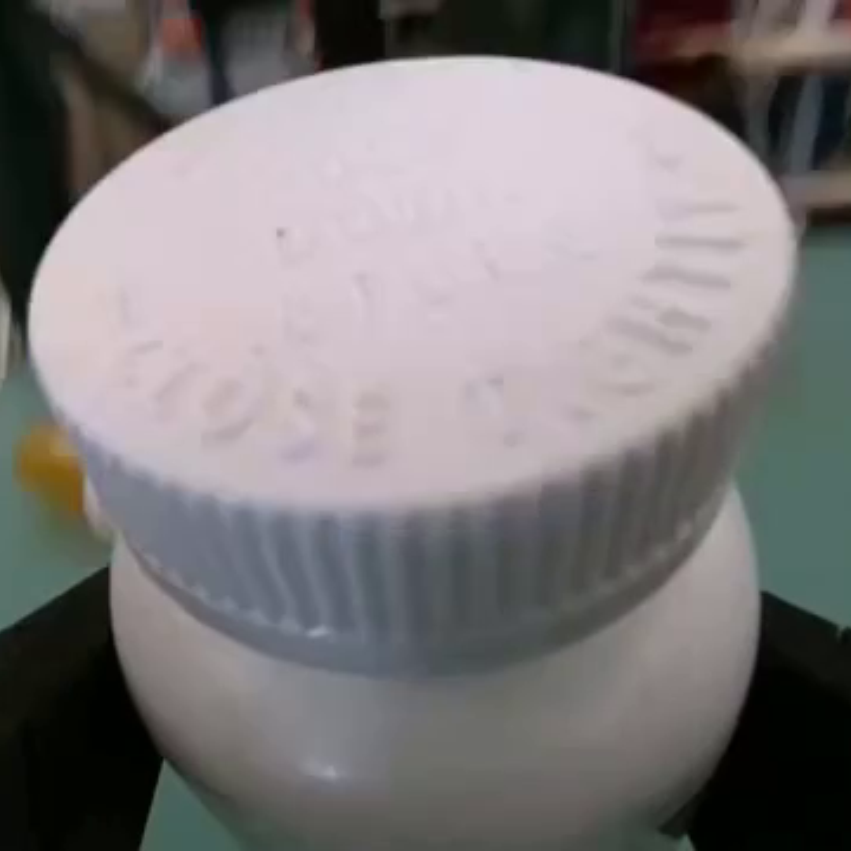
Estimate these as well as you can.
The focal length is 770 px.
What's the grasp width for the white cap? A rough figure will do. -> roughly 2 in
